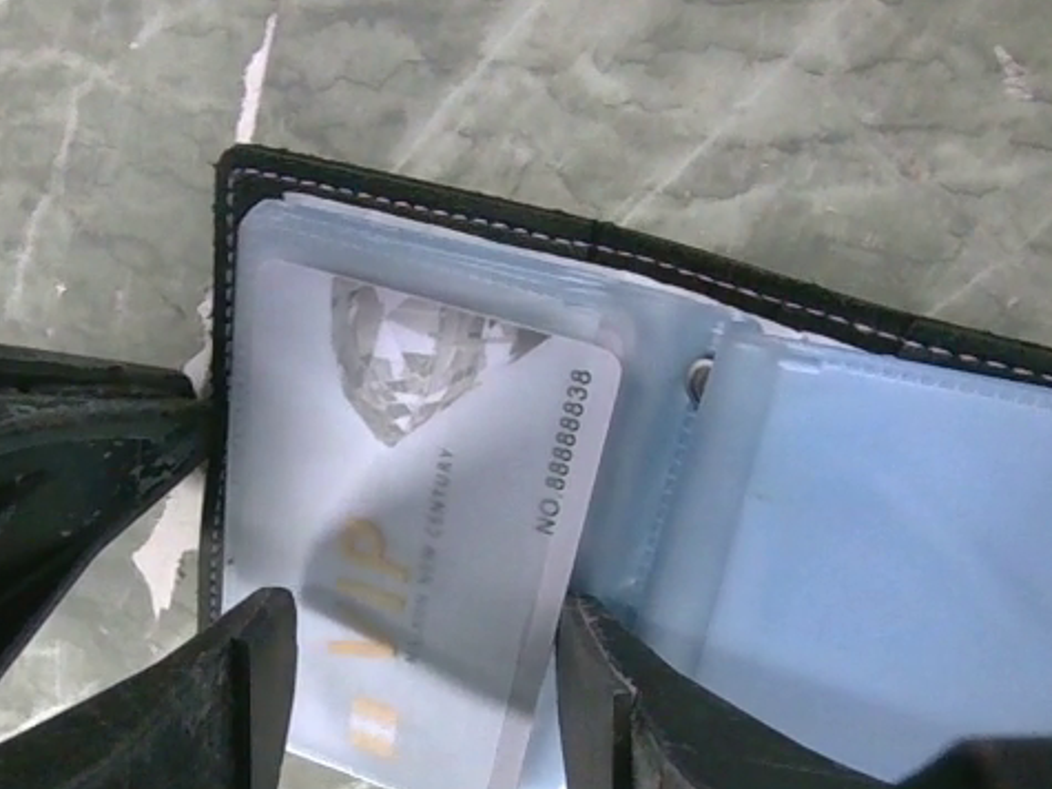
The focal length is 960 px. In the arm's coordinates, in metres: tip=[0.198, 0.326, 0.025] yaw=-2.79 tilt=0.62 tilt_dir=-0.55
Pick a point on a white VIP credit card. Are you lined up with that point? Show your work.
White VIP credit card: pixel (419, 413)
Going straight down, the gripper lands at: (423, 619)
Error right in the picture ~ 0.000 m
Error up in the picture ~ 0.033 m
Picture right, in the arm's axes = (cos(yaw), sin(yaw)) = (cos(-2.79), sin(-2.79)) = (-0.939, -0.344)
Picture up, in the arm's axes = (-sin(yaw), cos(yaw)) = (0.344, -0.939)
Move = error right * picture right + error up * picture up = 0.000 * (-0.939, -0.344) + 0.033 * (0.344, -0.939) = (0.011, -0.031) m
Target = tip + move = (0.198, 0.326) + (0.011, -0.031) = (0.209, 0.295) m
Distance to move = sqrt(0.011**2 + (-0.031)**2) = 0.033 m
Lined up (within 0.02 m)? 0.033 >= 0.02, so no
